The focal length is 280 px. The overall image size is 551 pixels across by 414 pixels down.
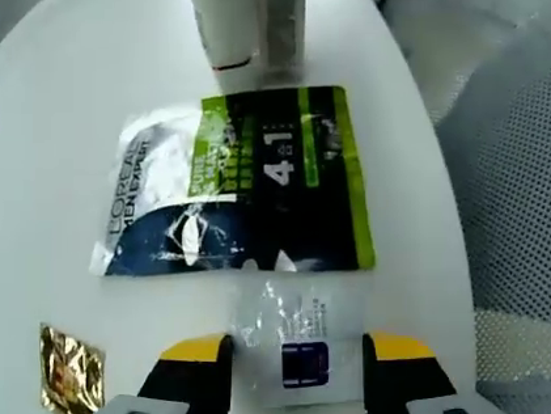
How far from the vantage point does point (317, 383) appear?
0.362 ft

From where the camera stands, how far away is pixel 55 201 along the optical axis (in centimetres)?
16.0

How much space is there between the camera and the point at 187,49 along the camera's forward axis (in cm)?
20.8

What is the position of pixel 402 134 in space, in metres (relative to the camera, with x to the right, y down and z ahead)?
(0.080, -0.047, 0.159)

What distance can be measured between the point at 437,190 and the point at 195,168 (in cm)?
14.2

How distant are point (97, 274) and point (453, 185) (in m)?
0.238

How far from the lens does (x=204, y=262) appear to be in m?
0.134

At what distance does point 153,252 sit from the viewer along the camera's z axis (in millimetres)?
137

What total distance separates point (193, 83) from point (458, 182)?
205 mm

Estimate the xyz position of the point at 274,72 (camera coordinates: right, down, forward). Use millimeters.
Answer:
(-1, -88, 168)

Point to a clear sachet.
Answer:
[287,338]

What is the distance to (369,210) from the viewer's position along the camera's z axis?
14.1 cm

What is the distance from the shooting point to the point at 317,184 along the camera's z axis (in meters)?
0.145

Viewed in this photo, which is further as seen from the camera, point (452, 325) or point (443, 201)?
point (443, 201)

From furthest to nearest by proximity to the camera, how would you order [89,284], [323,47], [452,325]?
1. [323,47]
2. [89,284]
3. [452,325]

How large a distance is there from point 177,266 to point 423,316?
0.129 metres

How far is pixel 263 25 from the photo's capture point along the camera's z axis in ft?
0.432
